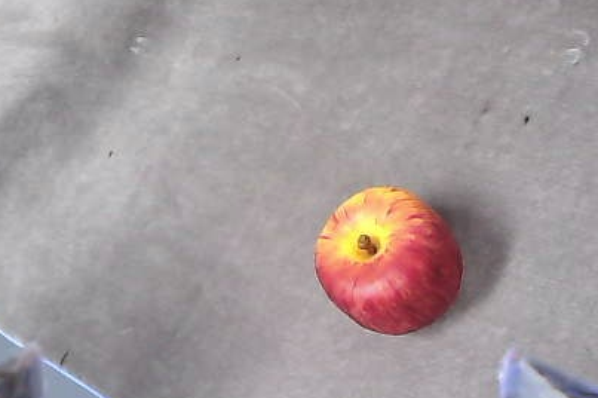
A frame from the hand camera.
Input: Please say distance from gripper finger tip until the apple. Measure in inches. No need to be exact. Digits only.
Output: 8
